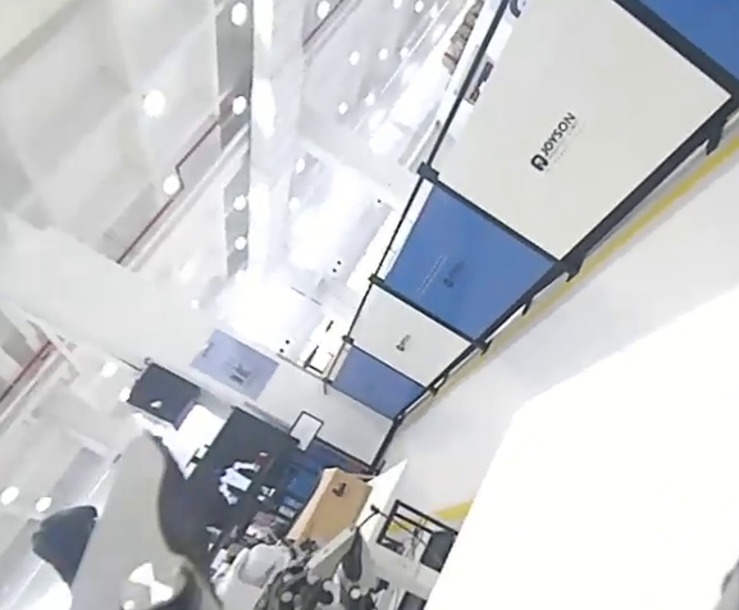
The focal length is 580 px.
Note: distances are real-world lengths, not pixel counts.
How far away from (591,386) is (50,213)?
491.3 centimetres

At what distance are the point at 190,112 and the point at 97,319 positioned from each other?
1.97 m

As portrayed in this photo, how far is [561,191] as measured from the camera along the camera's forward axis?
3.25 m

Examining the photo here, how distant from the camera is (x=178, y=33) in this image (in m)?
5.02

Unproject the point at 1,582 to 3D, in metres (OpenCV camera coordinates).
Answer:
(-3.137, 2.537, 5.729)

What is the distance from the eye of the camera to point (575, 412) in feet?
2.24

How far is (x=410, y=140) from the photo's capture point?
20.296 ft

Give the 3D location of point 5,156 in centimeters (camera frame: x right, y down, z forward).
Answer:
(-208.4, -81.9, 434.0)

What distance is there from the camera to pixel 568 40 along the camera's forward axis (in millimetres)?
2689

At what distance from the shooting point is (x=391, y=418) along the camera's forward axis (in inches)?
227.84

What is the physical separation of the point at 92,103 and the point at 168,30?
0.76 meters

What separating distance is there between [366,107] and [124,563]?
635.2cm

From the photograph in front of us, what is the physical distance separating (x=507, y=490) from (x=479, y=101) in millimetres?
2766

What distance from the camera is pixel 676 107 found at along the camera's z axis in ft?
8.42

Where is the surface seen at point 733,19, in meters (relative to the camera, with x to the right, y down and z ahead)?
(1.478, -1.154, 2.209)

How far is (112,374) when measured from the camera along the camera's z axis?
223.24 inches

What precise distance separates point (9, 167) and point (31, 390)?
1.94 m

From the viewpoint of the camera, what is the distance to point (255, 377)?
5.19 meters
